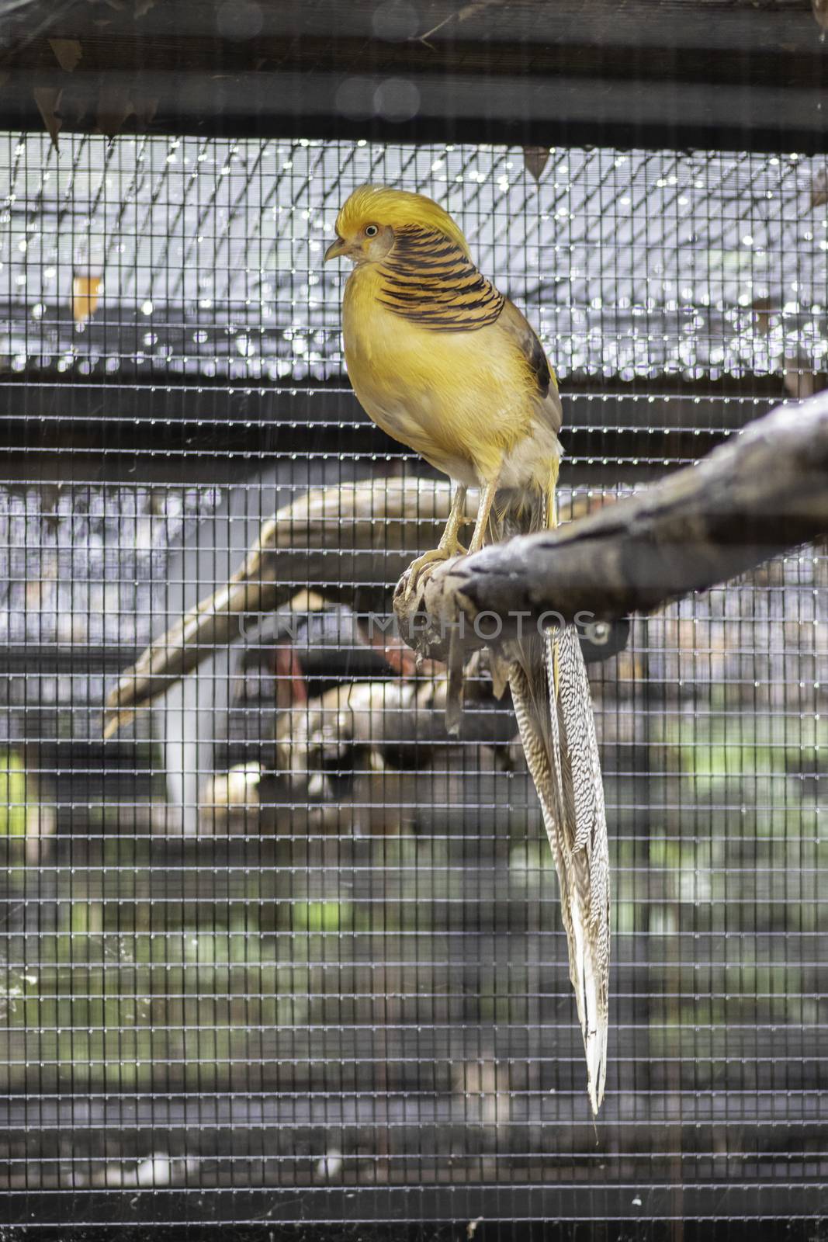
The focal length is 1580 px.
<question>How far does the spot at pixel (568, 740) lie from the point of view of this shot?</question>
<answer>1.45 m</answer>
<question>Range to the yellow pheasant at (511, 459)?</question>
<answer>1.47 m</answer>
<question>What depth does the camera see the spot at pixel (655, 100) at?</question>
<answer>1.73 m</answer>
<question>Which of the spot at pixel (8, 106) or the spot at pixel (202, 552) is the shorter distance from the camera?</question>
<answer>the spot at pixel (8, 106)</answer>
